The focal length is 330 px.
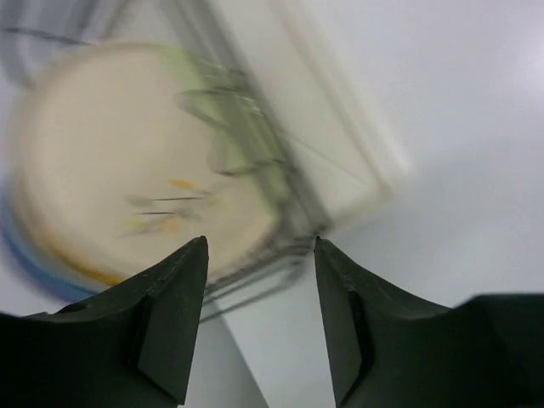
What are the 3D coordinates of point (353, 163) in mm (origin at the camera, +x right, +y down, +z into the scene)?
(71, -37, 303)

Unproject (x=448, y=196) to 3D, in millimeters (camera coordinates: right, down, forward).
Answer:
(145, -6, 277)

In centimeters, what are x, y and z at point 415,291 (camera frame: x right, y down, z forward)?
(13.1, 8.2, 31.0)

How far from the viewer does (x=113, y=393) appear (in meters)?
0.069

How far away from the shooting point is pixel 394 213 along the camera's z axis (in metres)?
0.306

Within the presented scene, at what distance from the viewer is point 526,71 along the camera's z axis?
233mm

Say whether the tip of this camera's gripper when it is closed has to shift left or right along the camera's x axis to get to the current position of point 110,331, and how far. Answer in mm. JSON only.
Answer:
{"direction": "left", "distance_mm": 25}

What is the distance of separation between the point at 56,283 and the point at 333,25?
323 millimetres

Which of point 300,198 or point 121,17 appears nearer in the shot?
point 300,198

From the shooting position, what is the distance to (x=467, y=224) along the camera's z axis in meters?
0.273

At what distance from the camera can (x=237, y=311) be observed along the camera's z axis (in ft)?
1.488

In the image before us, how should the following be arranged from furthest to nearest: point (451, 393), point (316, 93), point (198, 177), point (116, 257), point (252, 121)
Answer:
point (252, 121), point (316, 93), point (198, 177), point (116, 257), point (451, 393)

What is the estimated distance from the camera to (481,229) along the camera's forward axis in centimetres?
26.8

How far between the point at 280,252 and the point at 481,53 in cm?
25.0

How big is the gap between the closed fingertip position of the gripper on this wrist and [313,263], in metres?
0.228

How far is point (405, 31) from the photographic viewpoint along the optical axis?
0.270 m

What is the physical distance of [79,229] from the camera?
235mm

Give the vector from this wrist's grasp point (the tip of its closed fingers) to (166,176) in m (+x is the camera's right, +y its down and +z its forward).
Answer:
(-0.080, -0.041, 0.115)

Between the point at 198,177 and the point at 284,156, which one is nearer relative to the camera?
the point at 198,177

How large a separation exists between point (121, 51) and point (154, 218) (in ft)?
0.465

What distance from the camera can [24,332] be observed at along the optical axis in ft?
0.145

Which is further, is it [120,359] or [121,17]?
[121,17]

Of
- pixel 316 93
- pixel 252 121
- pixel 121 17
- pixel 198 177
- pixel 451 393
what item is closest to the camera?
pixel 451 393

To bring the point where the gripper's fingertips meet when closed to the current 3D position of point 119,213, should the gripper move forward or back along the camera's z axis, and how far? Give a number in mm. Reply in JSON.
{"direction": "forward", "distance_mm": 96}

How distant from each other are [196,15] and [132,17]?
0.347ft

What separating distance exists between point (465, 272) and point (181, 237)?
0.782ft

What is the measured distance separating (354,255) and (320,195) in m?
0.071
